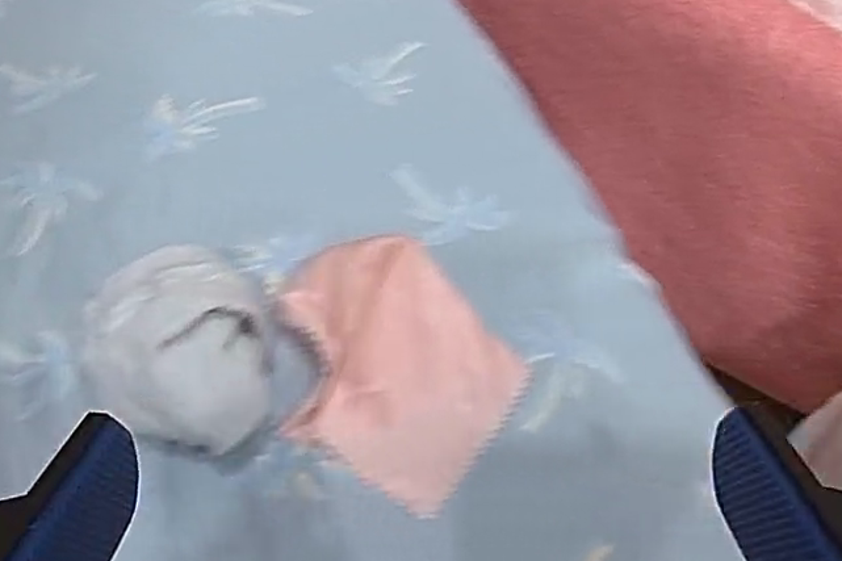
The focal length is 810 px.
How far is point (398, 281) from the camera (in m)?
0.272
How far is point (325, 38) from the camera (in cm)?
40.3
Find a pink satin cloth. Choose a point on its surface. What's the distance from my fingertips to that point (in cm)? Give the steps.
Where the fingertips would meet: at (424, 404), depth ≈ 13.1 cm
Pink satin cloth: at (419, 381), depth ≈ 26.3 cm
Forward = object depth − fingertip depth = 26.3 − 13.1 = 13.2 cm
Right of the fingertips ≈ -0.2 cm
Down from the fingertips ≈ 2.7 cm
Straight-line distance = √(forward² + right² + down²) = √(13.2² + (-0.2)² + 2.7²) = 13.5 cm
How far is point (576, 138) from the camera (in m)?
0.494
